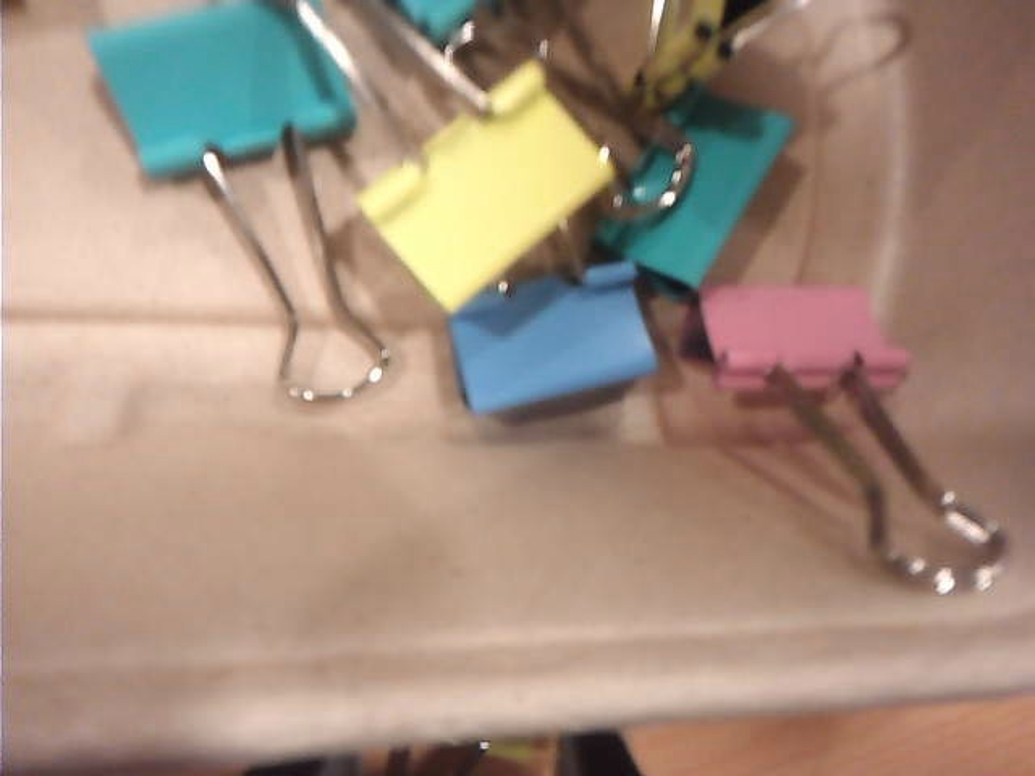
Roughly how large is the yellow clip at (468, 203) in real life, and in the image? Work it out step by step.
Real size ≈ 2.5 cm
Edges: (401, 257), (573, 121)
Size in the image = sqrt((573 - 401)^2 + (257 - 121)^2) = 219 px
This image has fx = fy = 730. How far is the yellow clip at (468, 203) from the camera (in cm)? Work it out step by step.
Depth = focal length * real size / size in the image = 730 * 2.5 / 219 = 8.3 cm
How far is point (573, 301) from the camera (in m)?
0.09
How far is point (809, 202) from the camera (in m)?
0.11
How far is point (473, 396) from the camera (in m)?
0.09
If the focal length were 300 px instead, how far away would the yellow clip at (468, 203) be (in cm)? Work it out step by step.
Depth = focal length * real size / size in the image = 300 * 2.5 / 219 = 3.4 cm
